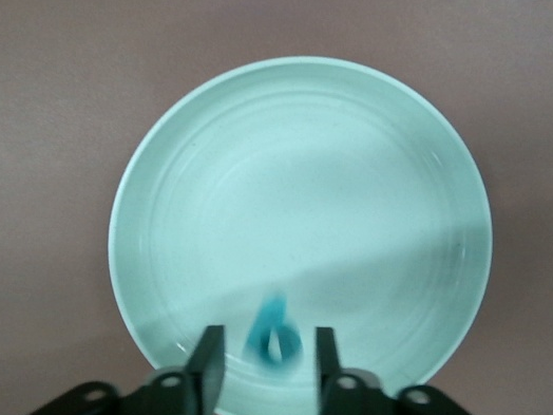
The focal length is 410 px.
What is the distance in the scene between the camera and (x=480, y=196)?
0.683 ft

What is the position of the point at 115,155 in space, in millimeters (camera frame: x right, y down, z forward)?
(-87, -28, 226)

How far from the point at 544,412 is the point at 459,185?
16.7cm

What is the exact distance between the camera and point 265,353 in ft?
0.774

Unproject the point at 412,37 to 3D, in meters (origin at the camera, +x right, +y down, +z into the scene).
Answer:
(0.074, -0.093, 0.217)

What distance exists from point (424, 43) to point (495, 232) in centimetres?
11.7

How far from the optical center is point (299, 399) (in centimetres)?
23.5

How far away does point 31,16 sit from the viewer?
0.214m

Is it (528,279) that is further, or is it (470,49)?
(528,279)

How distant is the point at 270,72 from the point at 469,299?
161 millimetres

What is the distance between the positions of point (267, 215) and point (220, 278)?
4.4cm

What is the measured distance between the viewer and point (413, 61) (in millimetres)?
219

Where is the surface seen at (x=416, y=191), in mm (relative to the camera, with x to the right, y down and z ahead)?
(78, -9, 223)

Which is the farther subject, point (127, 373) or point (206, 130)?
point (127, 373)

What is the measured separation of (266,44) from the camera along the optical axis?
21.7 centimetres

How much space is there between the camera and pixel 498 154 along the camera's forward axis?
22.8cm

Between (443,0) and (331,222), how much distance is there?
0.444 ft

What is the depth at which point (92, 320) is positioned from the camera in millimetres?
241

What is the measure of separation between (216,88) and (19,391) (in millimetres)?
211

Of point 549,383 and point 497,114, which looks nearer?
point 497,114

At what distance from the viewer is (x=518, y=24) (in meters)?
0.216
